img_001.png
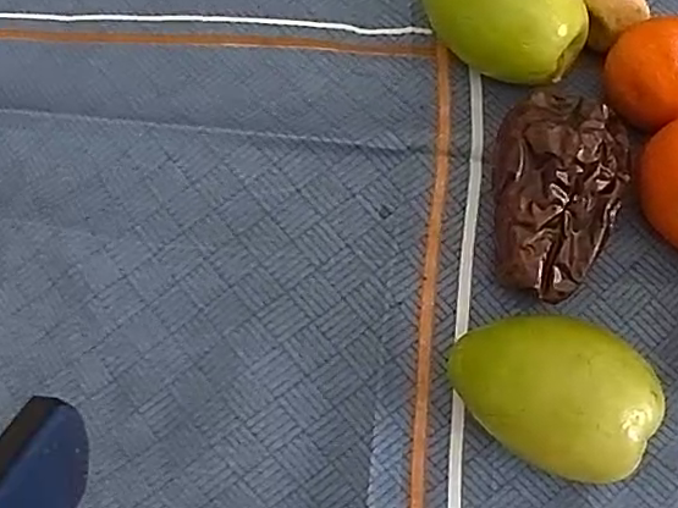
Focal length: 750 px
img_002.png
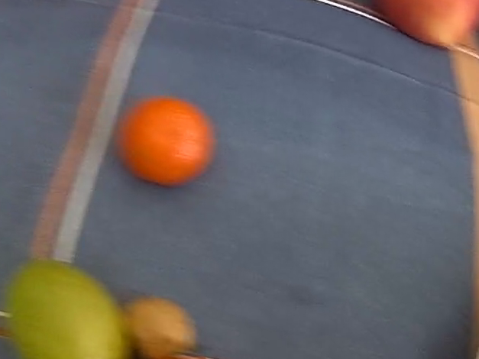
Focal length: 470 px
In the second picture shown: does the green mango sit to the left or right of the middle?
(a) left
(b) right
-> a
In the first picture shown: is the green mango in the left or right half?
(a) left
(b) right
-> b
